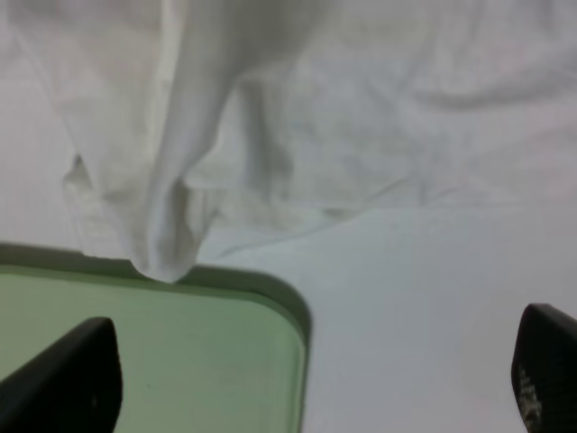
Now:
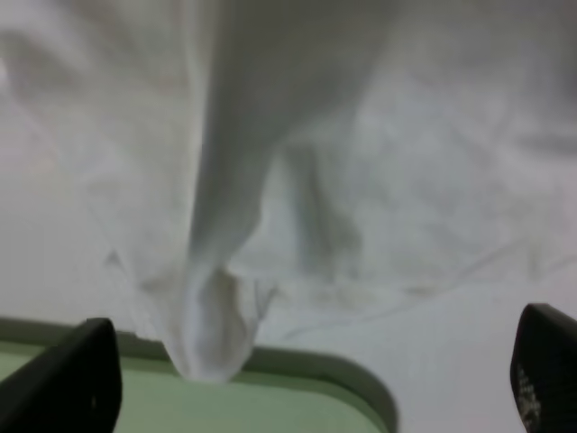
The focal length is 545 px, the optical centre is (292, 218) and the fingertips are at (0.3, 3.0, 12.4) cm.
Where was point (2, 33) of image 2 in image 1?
out of view
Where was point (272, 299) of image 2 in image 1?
[214, 219]
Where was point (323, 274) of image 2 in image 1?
[263, 191]
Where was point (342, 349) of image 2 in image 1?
[268, 268]
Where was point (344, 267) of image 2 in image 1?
[279, 188]
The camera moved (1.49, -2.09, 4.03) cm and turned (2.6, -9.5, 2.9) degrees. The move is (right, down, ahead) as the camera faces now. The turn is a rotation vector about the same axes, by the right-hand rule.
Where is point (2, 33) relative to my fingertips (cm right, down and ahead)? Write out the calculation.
Match in image 1: out of view, so can't triangulate
Estimated depth ≈ 18.5 cm
Right of the camera = (x - centre x) × depth / focal length = (2 - 292) × 18.5 / 545 = -9.8 cm
Down from the camera = (y - centre y) × depth / focal length = (33 - 218) × 18.5 / 545 = -6.3 cm
Offset = (right, down, depth) - fingertips = (-9.8, -6.3, 18.5) - (0.3, 3.0, 12.4) = (-10.1, -9.3, 6.1) cm
Between the fingers? no
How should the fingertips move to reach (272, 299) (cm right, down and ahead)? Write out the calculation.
Match in image 1: (214, 219)
Lens distortion: small
Without the rotation = (214, 219) rotated by (-2.6, 9.5, -2.9) degrees = (306, 245)
Parallax in y = 245 - 299 = -54 px
Pixels from centre = 245 - 218 = 27 px
Depth = (focal length × move down - pixels from centre × move ahead) / parallax = (545 × (-2.09) - 27 × 4.03) / (-54) = (-1139.05 - 108.81) / (-54) = -1247.86 / (-54) = 23.1 cm
Right of the camera = (x - centre x) × depth / focal length = (272 - 292) × 23.1 / 545 = -0.8 cm
Down from the camera = (y - centre y) × depth / focal length = (299 - 218) × 23.1 / 545 = 3.4 cm
Offset = (right, down, depth) - fingertips = (-0.8, 3.4, 23.1) - (0.3, 3.0, 12.4) = (-1.1, 0.4, 10.7) cm
Between the fingers? no
